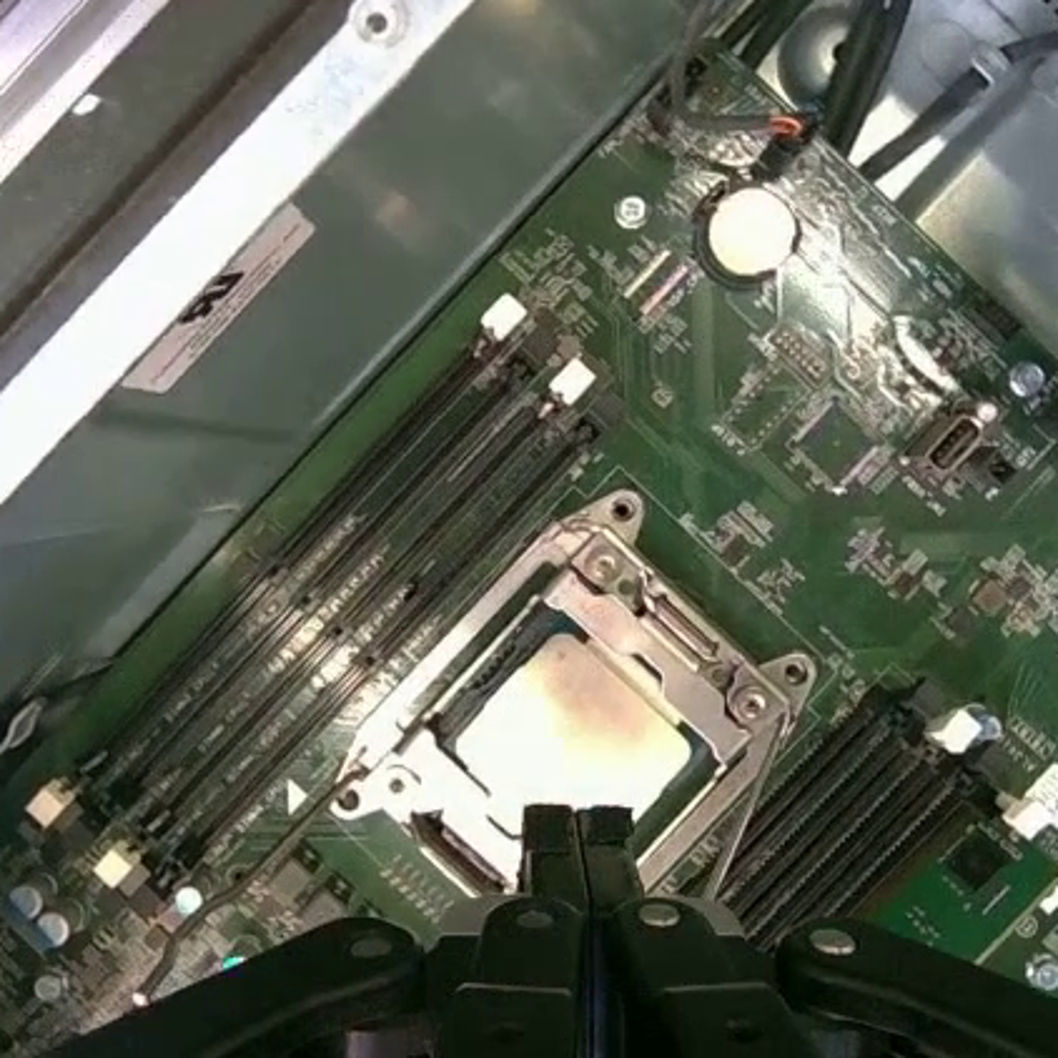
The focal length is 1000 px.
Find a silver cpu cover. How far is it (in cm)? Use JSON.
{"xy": [582, 688], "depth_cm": 22.5}
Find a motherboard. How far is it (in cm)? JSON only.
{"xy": [728, 530], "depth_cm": 23.3}
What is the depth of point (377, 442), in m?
0.231
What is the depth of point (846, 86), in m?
0.240
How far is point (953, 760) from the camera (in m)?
0.222
